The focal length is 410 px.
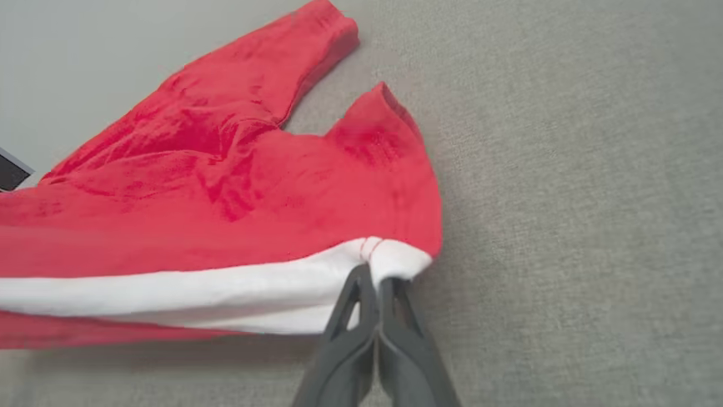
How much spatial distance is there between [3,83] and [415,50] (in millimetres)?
930

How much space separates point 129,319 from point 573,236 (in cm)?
17.5

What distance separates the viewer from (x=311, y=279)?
0.14 meters

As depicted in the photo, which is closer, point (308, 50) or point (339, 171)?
point (339, 171)

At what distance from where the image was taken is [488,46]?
0.792 feet

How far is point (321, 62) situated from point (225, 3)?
50.3 cm

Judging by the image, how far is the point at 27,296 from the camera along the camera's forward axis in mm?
171

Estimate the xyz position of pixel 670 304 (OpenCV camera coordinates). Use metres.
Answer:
(0.093, 0.030, 0.118)

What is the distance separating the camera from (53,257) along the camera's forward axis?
0.621 ft

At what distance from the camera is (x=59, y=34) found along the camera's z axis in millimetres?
753

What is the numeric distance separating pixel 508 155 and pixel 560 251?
0.05 metres

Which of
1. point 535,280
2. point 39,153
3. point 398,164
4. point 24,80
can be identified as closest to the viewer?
point 535,280

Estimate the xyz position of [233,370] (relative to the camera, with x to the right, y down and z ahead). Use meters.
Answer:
(-0.057, 0.074, 0.176)

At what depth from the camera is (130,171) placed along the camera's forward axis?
28.3cm

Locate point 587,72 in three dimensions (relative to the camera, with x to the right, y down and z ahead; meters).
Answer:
(0.105, -0.061, 0.192)

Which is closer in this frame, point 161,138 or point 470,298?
point 470,298

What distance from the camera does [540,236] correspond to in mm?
149

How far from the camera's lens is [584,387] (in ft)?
0.38

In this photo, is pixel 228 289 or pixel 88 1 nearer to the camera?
pixel 228 289

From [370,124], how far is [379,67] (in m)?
0.10

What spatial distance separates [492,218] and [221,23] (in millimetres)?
714

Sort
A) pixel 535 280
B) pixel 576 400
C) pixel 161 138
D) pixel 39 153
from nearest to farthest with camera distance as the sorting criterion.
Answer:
pixel 576 400
pixel 535 280
pixel 161 138
pixel 39 153

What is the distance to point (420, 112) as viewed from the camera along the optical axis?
22.7 cm
